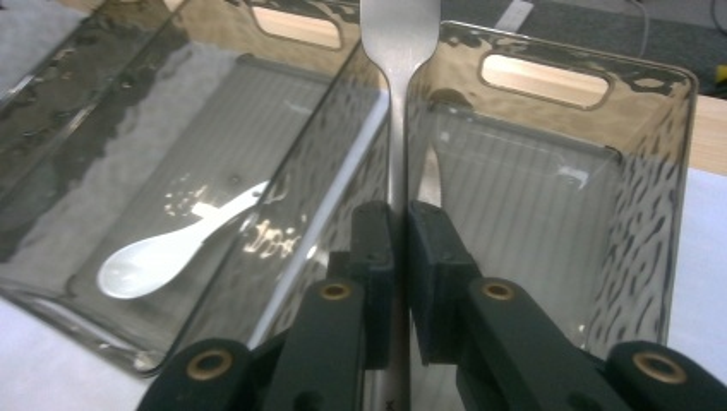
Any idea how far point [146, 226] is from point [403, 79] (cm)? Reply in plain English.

As the crow flies, point [146, 226] to point [403, 79] is 27.0 cm.

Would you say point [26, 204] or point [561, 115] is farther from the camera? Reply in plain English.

Between point [26, 204] and point [561, 115], the more distant from the lens is point [561, 115].

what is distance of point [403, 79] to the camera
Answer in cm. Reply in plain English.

Point [403, 79] appears at a camera distance of 9.0 cm.

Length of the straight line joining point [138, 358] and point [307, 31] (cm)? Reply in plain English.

distance from point [138, 358] to point [307, 31] is roughly 26.2 cm

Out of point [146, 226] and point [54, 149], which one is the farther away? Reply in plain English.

Ranking point [146, 226] and point [54, 149] by depth, the farther comes out as point [146, 226].

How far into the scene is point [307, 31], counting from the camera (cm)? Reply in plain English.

The distance between the lens and point [307, 31] is 30.8 cm.

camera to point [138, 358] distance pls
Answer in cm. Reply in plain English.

The range from the camera to point [138, 358] is 17.3 cm.

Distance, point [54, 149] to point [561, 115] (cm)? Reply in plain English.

In the real scene, point [54, 149] and point [561, 115] are separated by 34.7 cm, point to point.

